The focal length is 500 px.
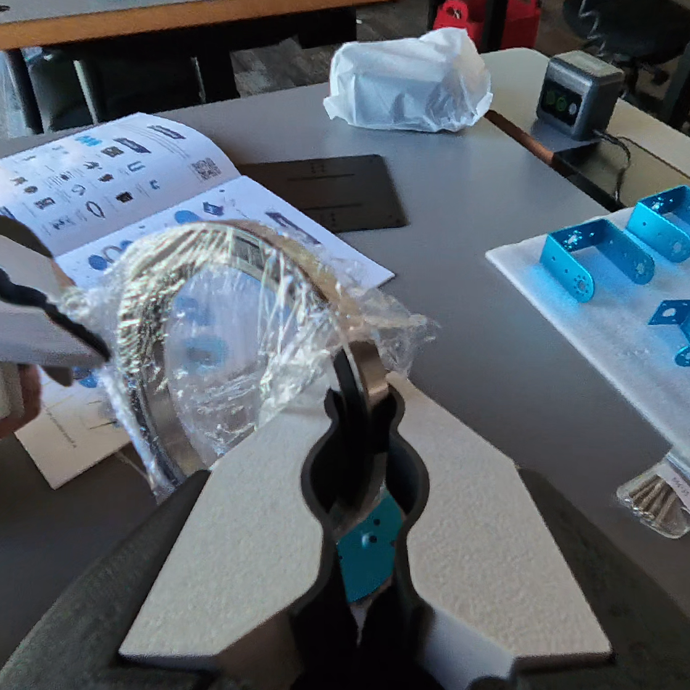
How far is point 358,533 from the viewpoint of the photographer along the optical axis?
0.255 m

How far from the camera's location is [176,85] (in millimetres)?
1508

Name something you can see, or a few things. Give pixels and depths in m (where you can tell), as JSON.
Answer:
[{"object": "grey table", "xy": [470, 346], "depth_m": 0.359}, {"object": "silver metal ring", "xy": [145, 305]}, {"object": "black plate", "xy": [330, 193], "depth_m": 0.512}, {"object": "white foam sheet", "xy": [534, 257], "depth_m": 0.424}, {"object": "open booklet", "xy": [111, 180], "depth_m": 0.501}]

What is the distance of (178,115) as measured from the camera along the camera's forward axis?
2.101 feet

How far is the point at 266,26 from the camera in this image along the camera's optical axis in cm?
103.2

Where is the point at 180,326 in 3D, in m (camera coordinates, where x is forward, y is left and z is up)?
(0.140, 0.044, 0.003)

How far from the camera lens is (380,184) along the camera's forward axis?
521 millimetres

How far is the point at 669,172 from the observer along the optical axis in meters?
0.524

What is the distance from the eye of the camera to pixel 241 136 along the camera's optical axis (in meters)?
0.597

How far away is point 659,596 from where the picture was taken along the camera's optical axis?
6.4 centimetres
